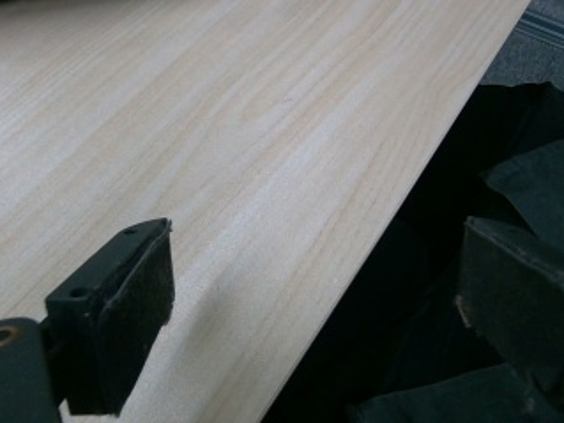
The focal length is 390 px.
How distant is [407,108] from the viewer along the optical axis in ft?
0.498

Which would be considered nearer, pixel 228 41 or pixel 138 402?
pixel 138 402

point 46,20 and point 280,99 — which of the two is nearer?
point 280,99

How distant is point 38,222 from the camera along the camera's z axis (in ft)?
0.433

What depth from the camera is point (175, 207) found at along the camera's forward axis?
0.134 metres

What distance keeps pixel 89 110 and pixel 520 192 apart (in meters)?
0.285

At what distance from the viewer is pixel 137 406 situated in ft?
0.353

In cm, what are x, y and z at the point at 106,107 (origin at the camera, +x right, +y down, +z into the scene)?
(-7.0, -4.2, 15.3)

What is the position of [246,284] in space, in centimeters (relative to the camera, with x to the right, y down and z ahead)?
(-1.1, 2.3, 12.2)

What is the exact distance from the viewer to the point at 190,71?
0.527 ft

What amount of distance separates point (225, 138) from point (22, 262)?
80 mm

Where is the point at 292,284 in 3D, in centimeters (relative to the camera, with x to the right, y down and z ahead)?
(0.3, 2.3, 12.2)

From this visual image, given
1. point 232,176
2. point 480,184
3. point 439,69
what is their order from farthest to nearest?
point 480,184, point 439,69, point 232,176

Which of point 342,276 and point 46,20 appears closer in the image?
point 342,276

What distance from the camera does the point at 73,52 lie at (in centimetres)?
16.6

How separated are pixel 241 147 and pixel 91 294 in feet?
0.299

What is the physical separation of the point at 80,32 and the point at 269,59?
86 mm

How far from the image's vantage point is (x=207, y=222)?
13.2 cm

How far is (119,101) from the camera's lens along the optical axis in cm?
15.4

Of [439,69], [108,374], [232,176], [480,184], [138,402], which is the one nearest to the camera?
[108,374]

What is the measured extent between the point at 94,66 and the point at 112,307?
0.439ft

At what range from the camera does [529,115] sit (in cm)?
32.8

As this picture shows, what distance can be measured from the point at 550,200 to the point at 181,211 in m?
0.268
